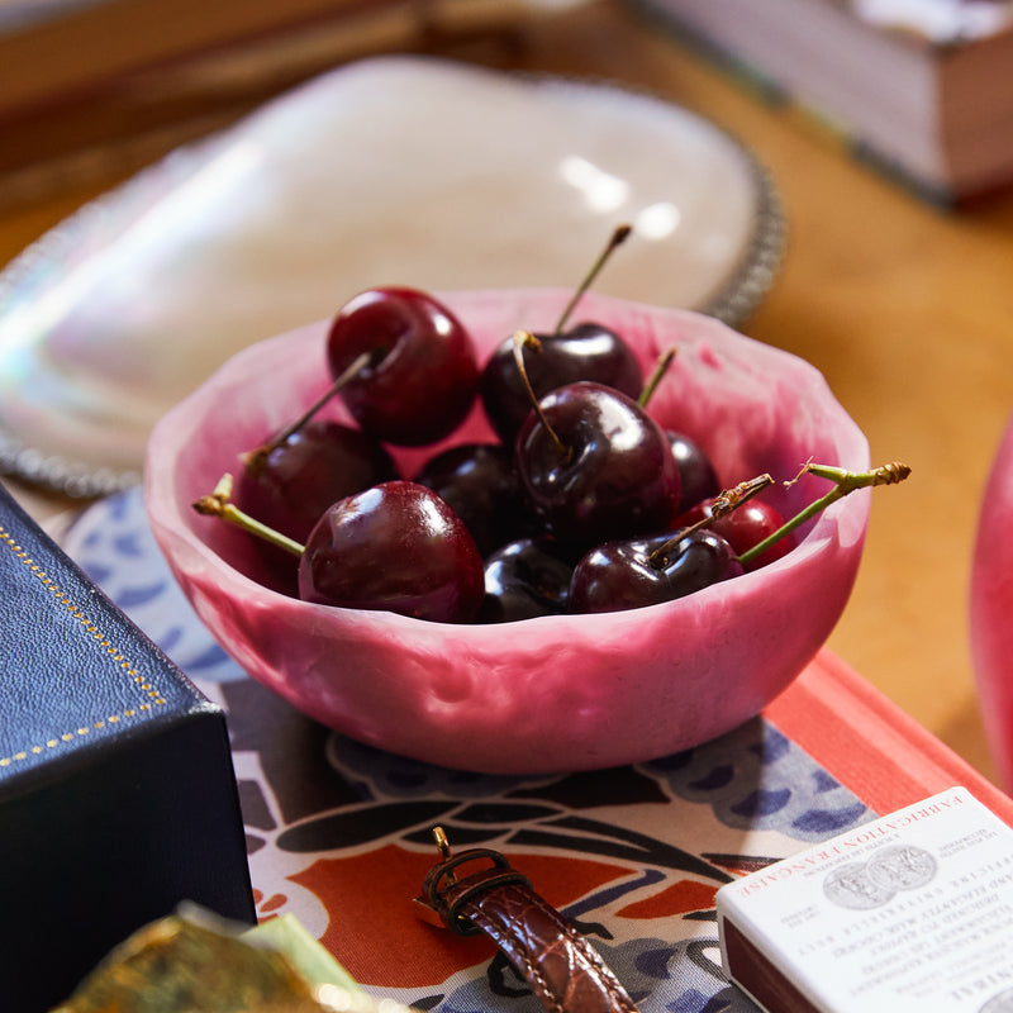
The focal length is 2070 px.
Prompt: Hey, how wide's the dark red cherry at (394,556)? Tell me briefly.
Response: The estimated width of the dark red cherry at (394,556) is 28 mm.

Prompt: Along the viewing direction, how far away is the pink resin bowl at (529,659)? Tell me briefly.
Response: The estimated depth of the pink resin bowl at (529,659) from the camera is 319 mm.

Prompt: How far should the jaws open to grab the cluster of cherries at (504,494)? Tell me briefly.
Response: The physical width of the cluster of cherries at (504,494) comes out to 89 mm.

Prompt: Actual length of the pink resin bowl at (529,659), please. Tell me briefly.
Response: At full length, the pink resin bowl at (529,659) measures close to 111 mm.

